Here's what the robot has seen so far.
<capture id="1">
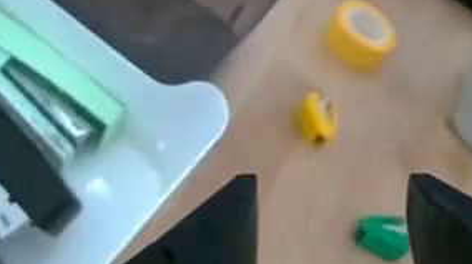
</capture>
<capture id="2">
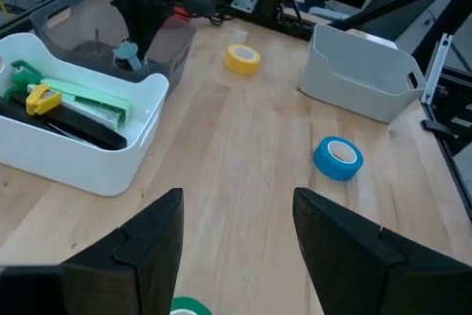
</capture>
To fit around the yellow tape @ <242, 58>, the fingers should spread 6.2 centimeters.
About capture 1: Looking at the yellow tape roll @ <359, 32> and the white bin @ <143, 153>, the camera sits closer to the white bin.
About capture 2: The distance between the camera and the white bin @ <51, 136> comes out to 27.4 centimeters.
